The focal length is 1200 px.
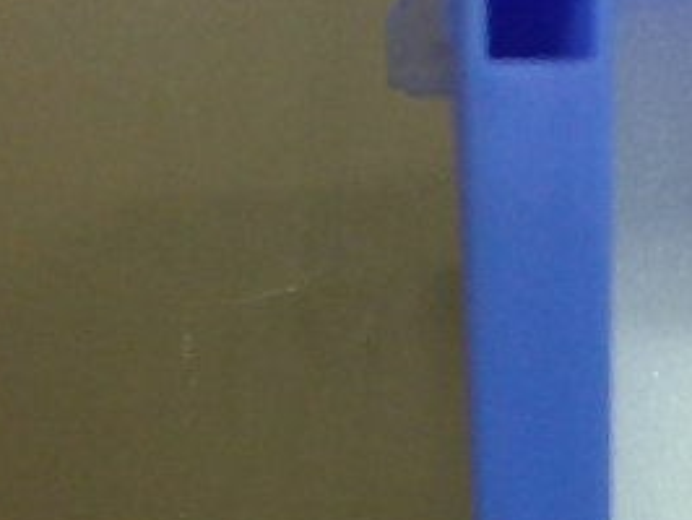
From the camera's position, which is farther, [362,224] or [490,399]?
[362,224]

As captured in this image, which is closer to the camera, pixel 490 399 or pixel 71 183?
pixel 490 399

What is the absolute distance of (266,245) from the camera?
1.090 ft

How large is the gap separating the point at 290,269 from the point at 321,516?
0.234ft

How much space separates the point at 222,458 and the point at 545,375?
25.3 centimetres

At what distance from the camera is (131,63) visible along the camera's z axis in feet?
1.078

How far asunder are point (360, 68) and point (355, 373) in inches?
3.23

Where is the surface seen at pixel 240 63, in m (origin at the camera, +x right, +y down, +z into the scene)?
(-0.027, -0.051, 0.326)

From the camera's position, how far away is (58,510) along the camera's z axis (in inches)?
13.67

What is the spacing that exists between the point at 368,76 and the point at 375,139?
0.053ft

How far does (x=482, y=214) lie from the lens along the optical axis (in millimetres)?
96

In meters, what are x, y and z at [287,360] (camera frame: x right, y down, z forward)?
(-0.016, 0.028, 0.336)

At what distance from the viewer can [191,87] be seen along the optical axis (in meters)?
0.328

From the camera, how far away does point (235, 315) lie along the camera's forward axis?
1.101ft

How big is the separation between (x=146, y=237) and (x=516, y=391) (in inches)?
9.69

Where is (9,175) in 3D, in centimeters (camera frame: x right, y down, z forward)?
(-8.8, -2.2, 33.5)

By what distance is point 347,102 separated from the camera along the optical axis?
1.068 feet

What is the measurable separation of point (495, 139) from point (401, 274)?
236mm

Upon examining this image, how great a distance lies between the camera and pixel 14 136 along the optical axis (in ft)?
1.095

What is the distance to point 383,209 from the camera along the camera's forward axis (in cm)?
32.8
